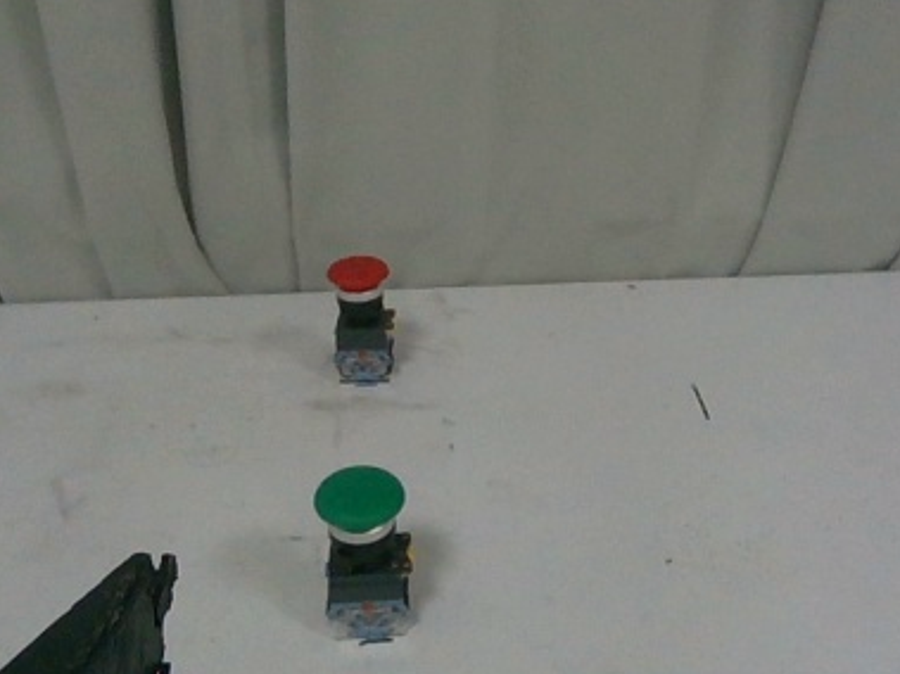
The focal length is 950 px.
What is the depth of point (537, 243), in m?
0.70
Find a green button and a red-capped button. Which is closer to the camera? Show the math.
Green button: pixel (357, 499), depth ~ 40.4 cm
Red-capped button: pixel (357, 274), depth ~ 58.4 cm
Depths: 40.4 < 58.4
Closer: green button
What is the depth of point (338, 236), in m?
0.69
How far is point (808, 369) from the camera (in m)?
0.61
